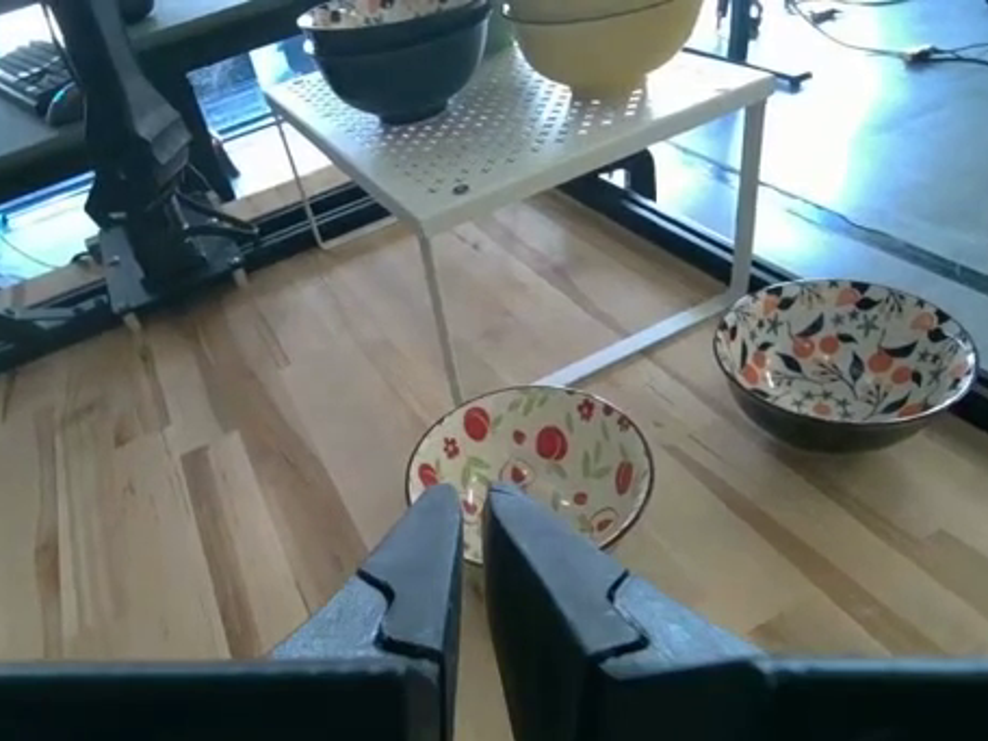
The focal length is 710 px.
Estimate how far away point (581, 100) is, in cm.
43.3
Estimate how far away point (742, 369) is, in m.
0.409
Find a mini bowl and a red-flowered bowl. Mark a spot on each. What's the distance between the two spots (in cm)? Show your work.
Mini bowl: pixel (846, 360), depth ≈ 40.9 cm
Red-flowered bowl: pixel (549, 440), depth ≈ 39.6 cm
Difference across the image ≈ 18.3 cm
Depth difference = 40.9 − 39.6 = 1.3 cm
Straight-line distance = √(difference across the image² + depth difference²) = √(18.3² + 1.3²) = 18.3 cm
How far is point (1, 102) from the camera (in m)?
1.177
